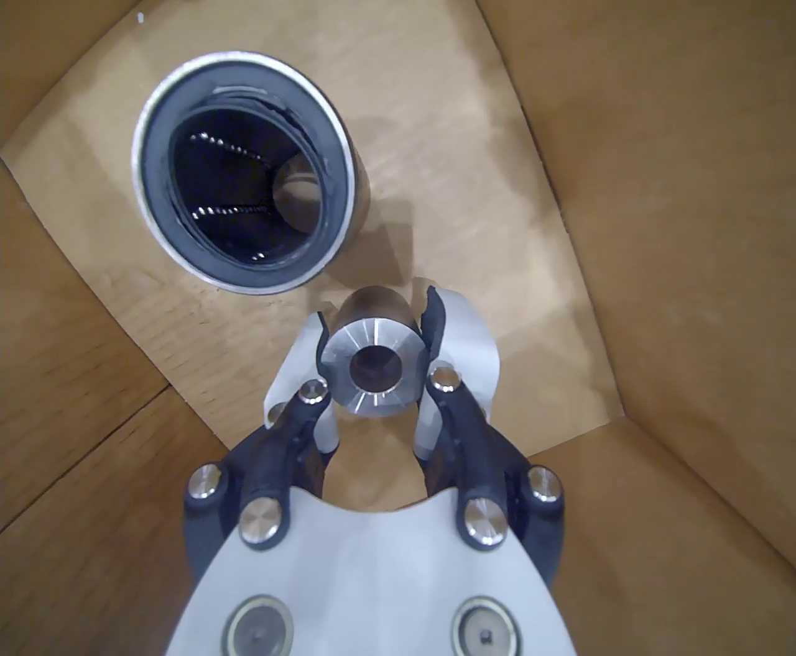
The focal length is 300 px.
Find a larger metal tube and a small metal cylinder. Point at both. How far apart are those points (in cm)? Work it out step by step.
Larger metal tube: pixel (242, 171), depth ≈ 9.3 cm
Small metal cylinder: pixel (374, 373), depth ≈ 10.2 cm
Offset in the image plane ≈ 7.8 cm
Depth offset = 10.2 − 9.3 = 0.9 cm
Distance = √(offset in the image plane² + depth offset²) = √(7.8² + 0.9²) = 7.9 cm
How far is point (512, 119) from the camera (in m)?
0.12
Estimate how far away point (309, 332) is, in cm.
10.3
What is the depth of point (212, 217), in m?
0.08
